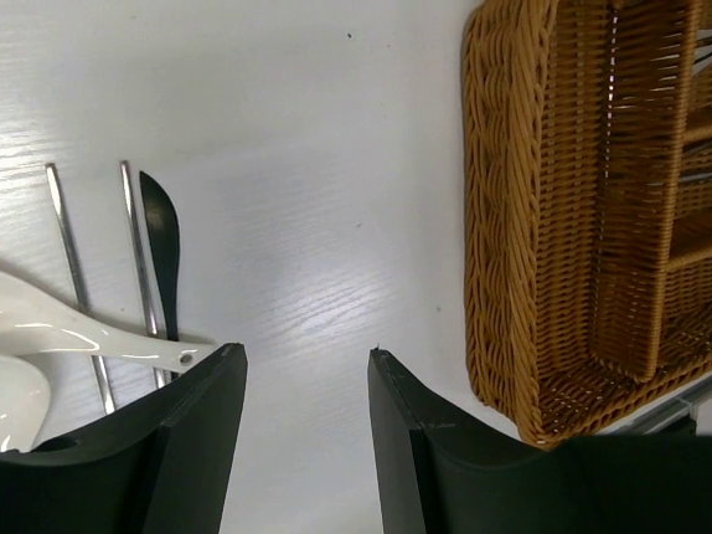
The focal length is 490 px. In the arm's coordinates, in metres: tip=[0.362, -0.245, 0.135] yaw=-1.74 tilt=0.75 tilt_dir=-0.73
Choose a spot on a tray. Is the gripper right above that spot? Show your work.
Tray: pixel (496, 248)
Where the gripper would land: (209, 279)
Offset right in the image ~ 0.163 m
Offset up in the image ~ 0.012 m
Image right, in the arm's axes = (cos(yaw), sin(yaw)) = (cos(-1.74), sin(-1.74)) = (-0.168, -0.986)
Image up, in the arm's axes = (-sin(yaw), cos(yaw)) = (0.986, -0.168)
Move = offset right * image right + offset up * image up = 0.163 * (-0.168, -0.986) + 0.012 * (0.986, -0.168) = (-0.016, -0.163) m
New position = tip + move = (0.362, -0.245) + (-0.016, -0.163) = (0.346, -0.408) m
Length of the move = sqrt((-0.016)**2 + (-0.163)**2) = 0.164 m
Lined up (within 0.02 m)? 0.164 >= 0.02, so no
